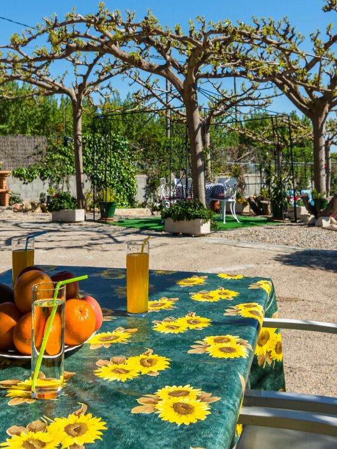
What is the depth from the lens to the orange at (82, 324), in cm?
104.4
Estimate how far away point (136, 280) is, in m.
1.364
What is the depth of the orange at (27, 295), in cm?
103.3
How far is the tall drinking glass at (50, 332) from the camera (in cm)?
88.9
